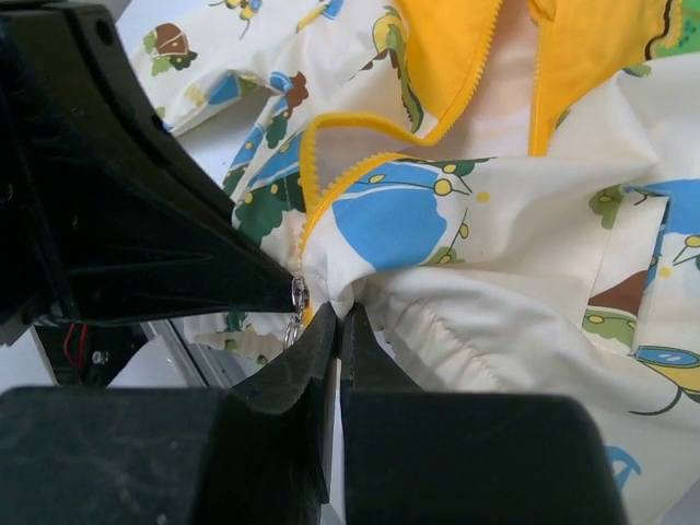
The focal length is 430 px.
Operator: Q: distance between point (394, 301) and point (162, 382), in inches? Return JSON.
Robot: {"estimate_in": 9.8}
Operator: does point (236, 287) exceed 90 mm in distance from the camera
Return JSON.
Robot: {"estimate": true}
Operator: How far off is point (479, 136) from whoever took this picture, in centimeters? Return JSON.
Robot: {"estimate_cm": 25.8}
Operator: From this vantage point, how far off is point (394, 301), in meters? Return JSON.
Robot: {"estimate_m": 0.154}
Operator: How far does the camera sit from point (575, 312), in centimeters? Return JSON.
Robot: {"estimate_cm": 18.2}
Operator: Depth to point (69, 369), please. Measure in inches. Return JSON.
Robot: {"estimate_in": 15.3}
